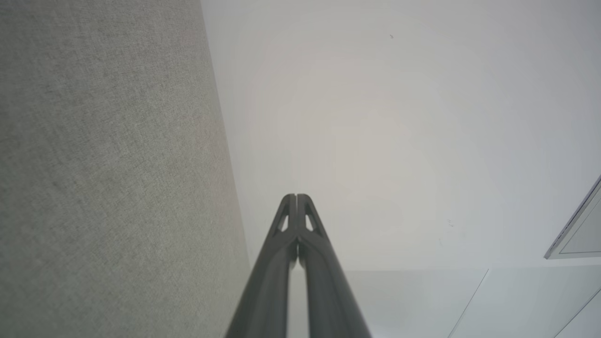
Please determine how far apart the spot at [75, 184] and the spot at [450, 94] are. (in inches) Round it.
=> About 24 in.
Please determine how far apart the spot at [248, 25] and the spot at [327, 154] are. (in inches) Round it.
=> About 14 in.
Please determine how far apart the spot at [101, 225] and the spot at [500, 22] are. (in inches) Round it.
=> About 26 in.
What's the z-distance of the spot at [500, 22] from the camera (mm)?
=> About 418 mm.
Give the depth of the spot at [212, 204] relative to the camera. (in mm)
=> About 316 mm.
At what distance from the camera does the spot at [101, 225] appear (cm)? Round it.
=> About 15 cm.
